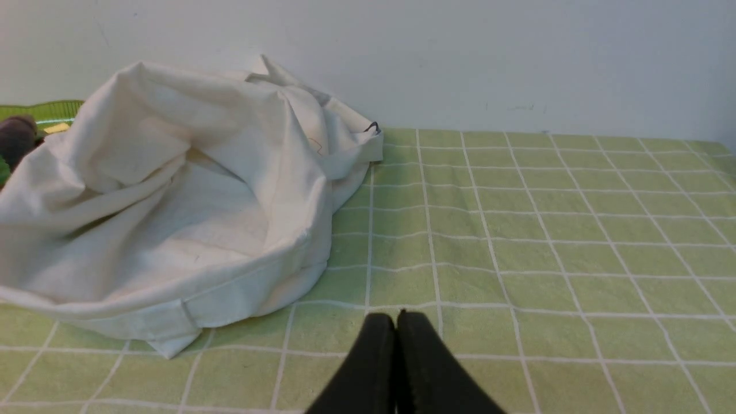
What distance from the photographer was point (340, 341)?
30.7 cm

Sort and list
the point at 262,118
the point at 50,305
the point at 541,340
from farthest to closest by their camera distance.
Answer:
the point at 262,118
the point at 541,340
the point at 50,305

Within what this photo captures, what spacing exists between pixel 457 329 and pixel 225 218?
191mm

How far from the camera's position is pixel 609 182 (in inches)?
18.42

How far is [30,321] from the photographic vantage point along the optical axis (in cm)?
31.7

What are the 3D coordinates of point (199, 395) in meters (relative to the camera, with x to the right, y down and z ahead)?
(-0.089, 0.097, 0.278)

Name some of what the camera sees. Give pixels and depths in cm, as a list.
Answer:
- bag (172,195): 39.4 cm

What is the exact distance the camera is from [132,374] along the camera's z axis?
0.287m

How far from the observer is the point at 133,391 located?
278 mm

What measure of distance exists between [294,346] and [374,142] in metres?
0.207

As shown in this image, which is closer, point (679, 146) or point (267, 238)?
point (267, 238)

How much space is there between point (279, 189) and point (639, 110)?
380 mm

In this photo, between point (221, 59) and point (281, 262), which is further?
point (221, 59)

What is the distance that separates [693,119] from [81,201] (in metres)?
0.545

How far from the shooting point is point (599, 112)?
1.724 ft

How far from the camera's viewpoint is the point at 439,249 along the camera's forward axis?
37.8cm

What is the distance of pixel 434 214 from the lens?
16.38 inches

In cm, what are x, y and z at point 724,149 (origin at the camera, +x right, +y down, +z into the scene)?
(36.5, -6.5, 53.4)
